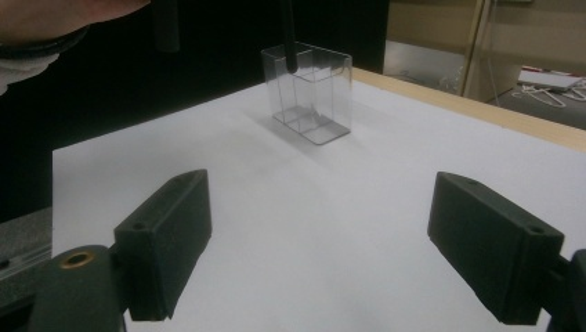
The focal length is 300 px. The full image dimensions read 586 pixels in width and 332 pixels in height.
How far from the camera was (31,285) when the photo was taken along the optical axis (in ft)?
3.501

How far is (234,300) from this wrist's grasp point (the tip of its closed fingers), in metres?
0.158

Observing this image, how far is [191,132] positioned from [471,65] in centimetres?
159.0

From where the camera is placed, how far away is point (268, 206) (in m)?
0.305

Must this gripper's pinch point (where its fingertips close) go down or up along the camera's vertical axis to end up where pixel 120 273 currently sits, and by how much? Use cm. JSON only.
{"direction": "down", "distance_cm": 1.7}

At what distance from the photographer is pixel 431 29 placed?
1.627 meters

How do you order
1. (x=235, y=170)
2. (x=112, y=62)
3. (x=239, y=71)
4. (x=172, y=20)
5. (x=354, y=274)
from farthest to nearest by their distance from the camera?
(x=239, y=71) > (x=112, y=62) > (x=235, y=170) > (x=172, y=20) > (x=354, y=274)

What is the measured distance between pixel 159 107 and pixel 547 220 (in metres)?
1.004

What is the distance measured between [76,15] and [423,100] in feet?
1.583

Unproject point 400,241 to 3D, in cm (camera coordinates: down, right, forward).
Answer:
(6.4, 9.1, 25.4)

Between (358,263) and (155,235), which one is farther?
(358,263)

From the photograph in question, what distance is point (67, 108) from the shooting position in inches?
36.78

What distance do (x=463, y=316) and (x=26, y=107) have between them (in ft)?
3.955

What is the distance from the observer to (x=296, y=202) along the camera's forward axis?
30.6 centimetres

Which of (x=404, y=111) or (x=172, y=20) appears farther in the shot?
(x=404, y=111)

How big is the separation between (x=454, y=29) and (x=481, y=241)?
179.9 cm

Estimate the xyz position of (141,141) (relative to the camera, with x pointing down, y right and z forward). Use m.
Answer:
(-0.036, -0.225, 0.446)

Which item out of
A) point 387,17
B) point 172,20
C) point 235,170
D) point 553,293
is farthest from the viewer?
point 387,17

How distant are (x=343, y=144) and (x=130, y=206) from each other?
0.260 meters

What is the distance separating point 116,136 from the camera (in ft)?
1.549

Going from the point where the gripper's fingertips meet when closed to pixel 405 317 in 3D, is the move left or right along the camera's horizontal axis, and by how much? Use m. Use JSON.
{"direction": "right", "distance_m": 0.068}

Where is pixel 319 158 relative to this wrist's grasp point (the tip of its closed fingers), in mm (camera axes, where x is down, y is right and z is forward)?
(-15, 24, 253)

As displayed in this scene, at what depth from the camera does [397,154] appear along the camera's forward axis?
0.356m

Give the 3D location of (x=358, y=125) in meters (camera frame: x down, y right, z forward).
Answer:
(-0.057, 0.093, 0.422)

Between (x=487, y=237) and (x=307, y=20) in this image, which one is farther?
(x=307, y=20)

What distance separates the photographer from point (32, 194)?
3.563ft

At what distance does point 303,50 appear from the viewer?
424 mm
